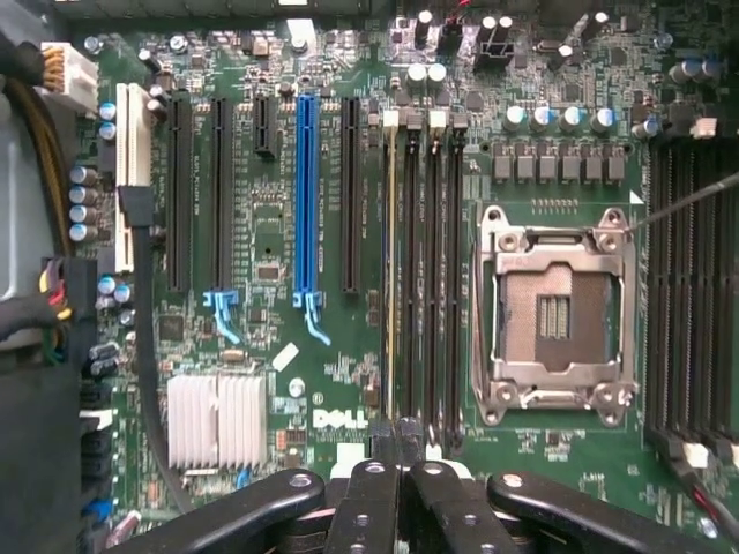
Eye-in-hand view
Please report the distance between the lens and the surface at (x=408, y=326). Give it in m.
About 0.213 meters.
distance camera the surface at (x=237, y=395)
Give it in m.
About 0.210 meters.
What is the depth value of the surface at (x=246, y=189)? Give it in m.
About 0.218 meters.
Checking: how far is the surface at (x=408, y=326) from the surface at (x=434, y=121)? Give it in m.
About 0.092 meters.
depth of the surface at (x=709, y=57)
Give it in m.
About 0.211 meters.
